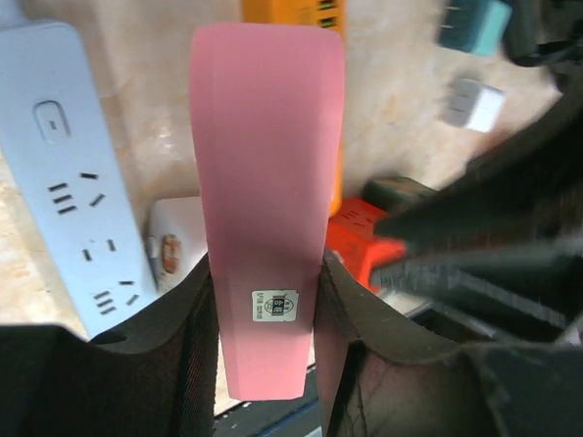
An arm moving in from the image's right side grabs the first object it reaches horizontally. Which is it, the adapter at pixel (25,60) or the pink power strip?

the pink power strip

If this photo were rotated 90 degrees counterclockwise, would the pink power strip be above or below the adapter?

above

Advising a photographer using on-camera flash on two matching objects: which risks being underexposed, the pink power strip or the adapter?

the adapter

